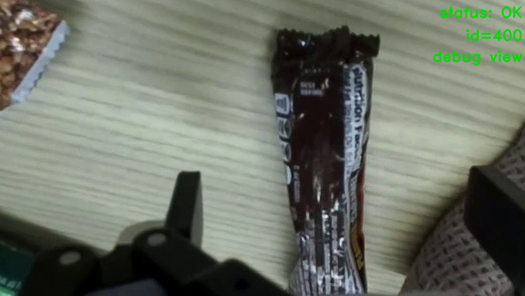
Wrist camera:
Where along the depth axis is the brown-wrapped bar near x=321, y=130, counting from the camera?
16.5 centimetres

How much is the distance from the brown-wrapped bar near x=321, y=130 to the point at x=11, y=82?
10.4 centimetres

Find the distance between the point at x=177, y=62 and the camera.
17.8 centimetres

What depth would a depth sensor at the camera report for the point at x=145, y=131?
18.9 centimetres

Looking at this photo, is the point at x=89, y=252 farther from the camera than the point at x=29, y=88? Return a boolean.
false

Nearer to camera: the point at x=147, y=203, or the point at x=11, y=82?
the point at x=11, y=82

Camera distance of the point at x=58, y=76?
17.7 centimetres

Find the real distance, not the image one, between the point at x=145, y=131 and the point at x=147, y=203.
3.3 centimetres

